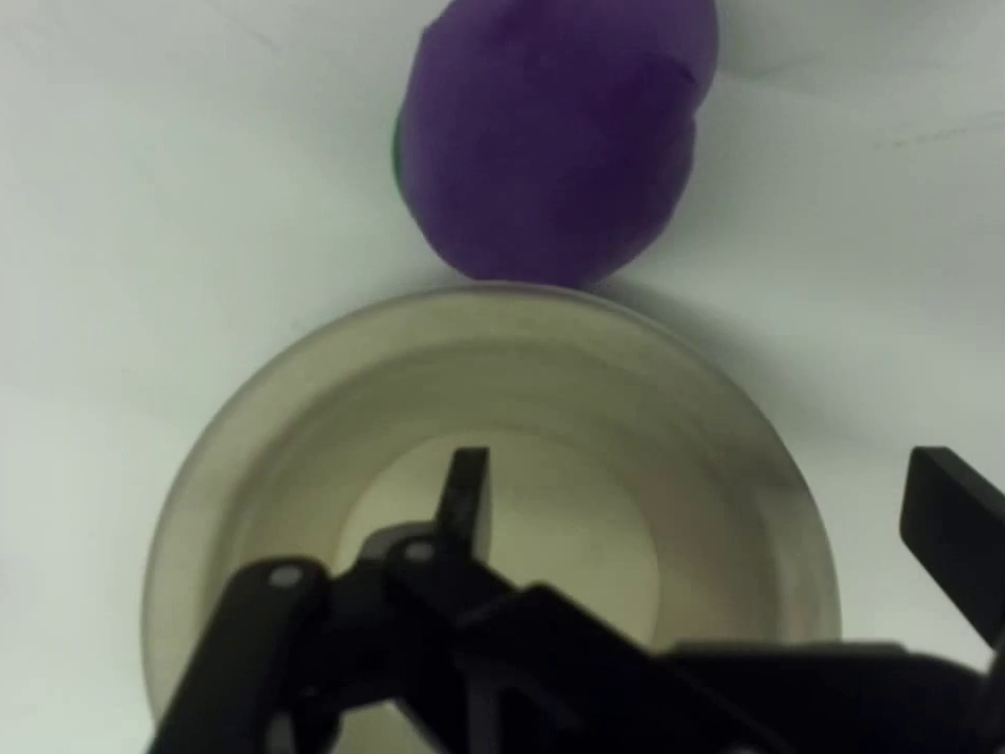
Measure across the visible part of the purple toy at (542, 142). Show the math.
Physical span: about 6.2 cm
Endpoints: (397, 142), (692, 142)
Span in the image = 692 - 397 = 295 px
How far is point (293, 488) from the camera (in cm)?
18.9
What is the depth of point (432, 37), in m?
0.15
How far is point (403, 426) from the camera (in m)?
0.20
